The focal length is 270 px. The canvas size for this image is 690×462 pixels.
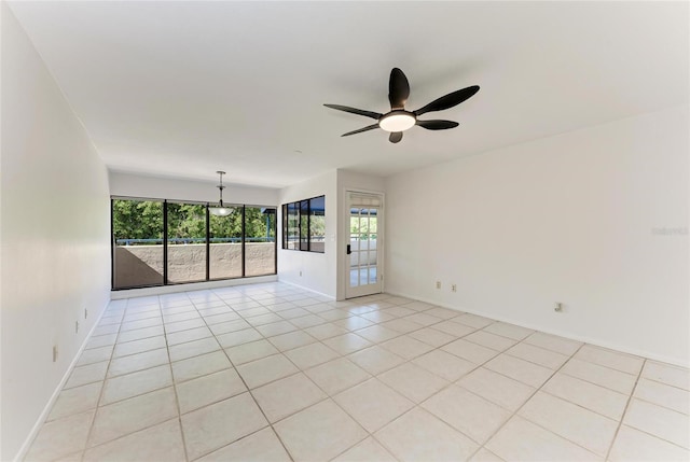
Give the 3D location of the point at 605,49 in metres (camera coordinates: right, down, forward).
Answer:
(1.74, -1.21, 1.78)

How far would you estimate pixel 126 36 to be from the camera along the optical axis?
1.63m

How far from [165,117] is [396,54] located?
2440 mm

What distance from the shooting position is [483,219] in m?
4.05

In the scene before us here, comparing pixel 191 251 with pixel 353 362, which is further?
pixel 191 251

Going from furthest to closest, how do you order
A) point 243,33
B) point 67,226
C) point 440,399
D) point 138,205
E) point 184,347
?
point 138,205
point 184,347
point 67,226
point 440,399
point 243,33

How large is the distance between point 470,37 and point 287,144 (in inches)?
99.0

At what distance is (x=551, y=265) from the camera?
11.1 ft

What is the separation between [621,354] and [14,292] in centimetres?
503

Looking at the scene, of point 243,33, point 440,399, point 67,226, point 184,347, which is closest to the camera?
point 243,33

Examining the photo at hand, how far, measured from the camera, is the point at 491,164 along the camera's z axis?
395 cm

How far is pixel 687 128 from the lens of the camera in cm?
257

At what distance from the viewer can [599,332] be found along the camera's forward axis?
119 inches

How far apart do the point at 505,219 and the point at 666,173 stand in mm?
1530

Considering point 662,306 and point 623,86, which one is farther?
point 662,306

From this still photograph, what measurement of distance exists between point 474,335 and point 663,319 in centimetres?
175

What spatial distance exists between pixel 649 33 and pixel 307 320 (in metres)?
4.16

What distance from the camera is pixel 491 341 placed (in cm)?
312

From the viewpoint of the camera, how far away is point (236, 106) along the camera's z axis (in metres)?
2.54

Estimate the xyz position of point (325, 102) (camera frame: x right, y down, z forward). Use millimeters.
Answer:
(-185, -1189, 2469)

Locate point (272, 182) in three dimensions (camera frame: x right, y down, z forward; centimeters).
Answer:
(-171, -114, 627)

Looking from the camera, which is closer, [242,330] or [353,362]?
[353,362]

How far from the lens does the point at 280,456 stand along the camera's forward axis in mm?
1554
